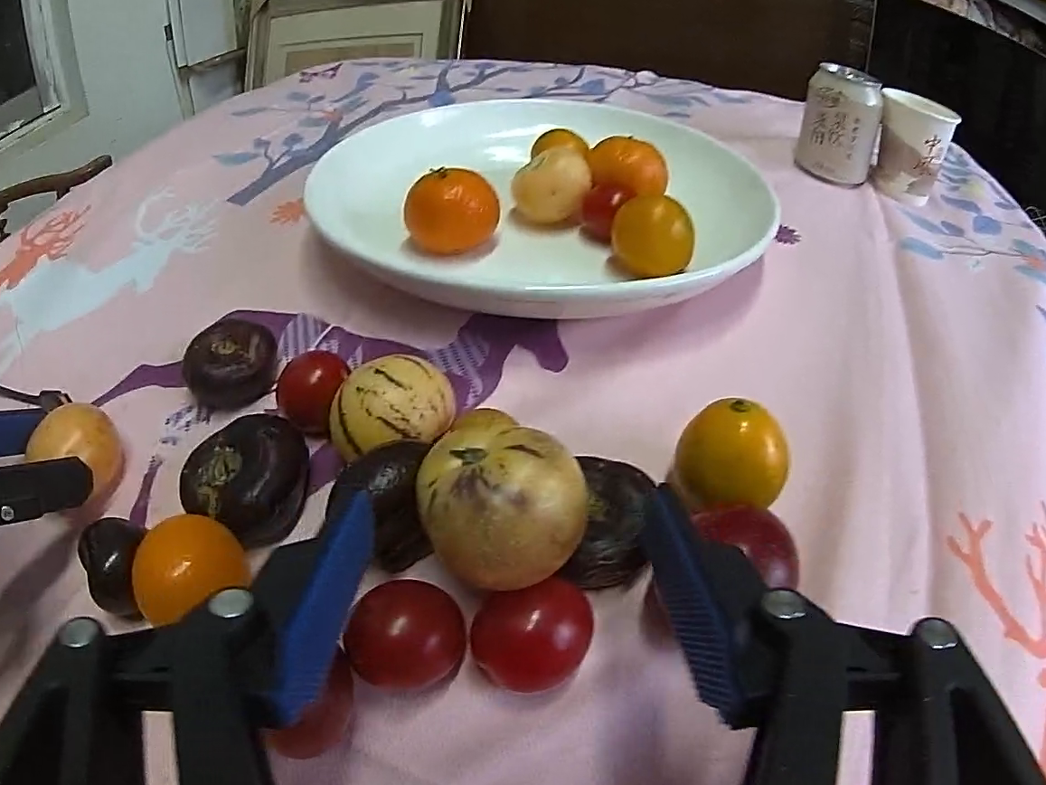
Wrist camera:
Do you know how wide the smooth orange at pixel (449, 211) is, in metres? Something like 0.045 metres.
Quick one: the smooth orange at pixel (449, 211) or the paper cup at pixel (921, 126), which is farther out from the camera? The paper cup lies farther out.
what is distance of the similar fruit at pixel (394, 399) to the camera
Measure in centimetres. Around 16.3 centimetres.
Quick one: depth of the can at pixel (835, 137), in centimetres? Roughly 35.6 centimetres.
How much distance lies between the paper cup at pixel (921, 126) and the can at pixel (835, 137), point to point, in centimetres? My estimate is 7.7 centimetres.
